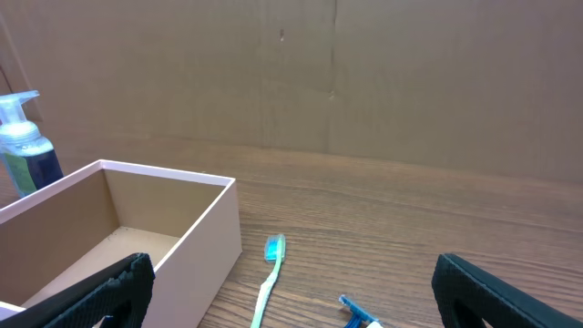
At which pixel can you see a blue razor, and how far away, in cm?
(353, 311), 27.6 cm

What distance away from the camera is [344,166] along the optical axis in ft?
1.941

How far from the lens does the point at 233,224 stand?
328 millimetres

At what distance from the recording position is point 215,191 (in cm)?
33.8

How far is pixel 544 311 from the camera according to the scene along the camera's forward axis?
5.9 cm

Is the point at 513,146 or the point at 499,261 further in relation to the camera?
the point at 513,146

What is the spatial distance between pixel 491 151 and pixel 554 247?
0.745 feet

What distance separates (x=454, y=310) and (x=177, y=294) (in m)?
0.212

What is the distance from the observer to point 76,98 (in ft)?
2.525

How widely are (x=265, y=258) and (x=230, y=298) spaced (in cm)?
6.5

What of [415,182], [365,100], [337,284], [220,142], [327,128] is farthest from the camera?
[220,142]

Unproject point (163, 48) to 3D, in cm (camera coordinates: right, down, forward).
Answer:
(-27.5, -25.0, 64.4)

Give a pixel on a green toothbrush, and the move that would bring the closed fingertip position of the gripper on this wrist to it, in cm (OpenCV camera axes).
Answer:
(265,289), offset (-2.4, 9.5, 20.8)

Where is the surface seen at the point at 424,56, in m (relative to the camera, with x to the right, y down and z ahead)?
(0.242, -0.188, 0.523)

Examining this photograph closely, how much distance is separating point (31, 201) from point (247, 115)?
1.404ft

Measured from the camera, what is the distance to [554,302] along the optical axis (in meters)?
0.302

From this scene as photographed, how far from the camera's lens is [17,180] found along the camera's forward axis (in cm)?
42.7

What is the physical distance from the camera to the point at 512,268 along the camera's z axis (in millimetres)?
344

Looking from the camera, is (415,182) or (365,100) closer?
(415,182)
